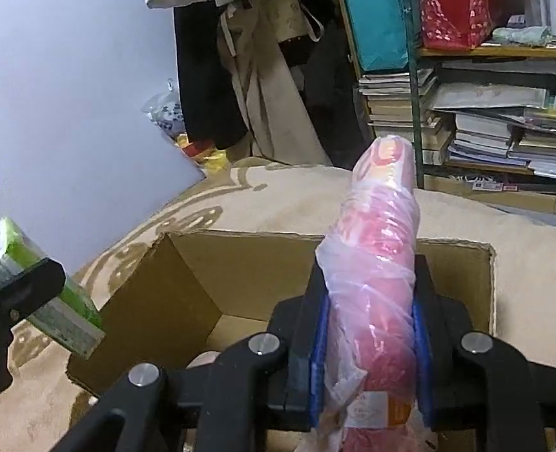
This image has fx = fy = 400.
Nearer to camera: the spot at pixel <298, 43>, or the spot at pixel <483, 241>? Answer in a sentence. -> Between the spot at pixel <298, 43> and the spot at pixel <483, 241>, the one more in the foreground is the spot at pixel <483, 241>.
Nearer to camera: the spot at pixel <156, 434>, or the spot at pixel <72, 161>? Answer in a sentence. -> Between the spot at pixel <156, 434> and the spot at pixel <72, 161>, the one more in the foreground is the spot at pixel <156, 434>.
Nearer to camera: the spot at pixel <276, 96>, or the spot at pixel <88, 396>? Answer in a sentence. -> Between the spot at pixel <276, 96> and the spot at pixel <88, 396>, the one more in the foreground is the spot at pixel <88, 396>.
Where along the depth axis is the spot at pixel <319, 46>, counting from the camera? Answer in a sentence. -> In camera coordinates, the spot at pixel <319, 46> has a depth of 1.105 m.
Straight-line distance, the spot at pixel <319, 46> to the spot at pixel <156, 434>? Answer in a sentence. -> From the spot at pixel <319, 46> to the spot at pixel <156, 434> it is 1.194 m.
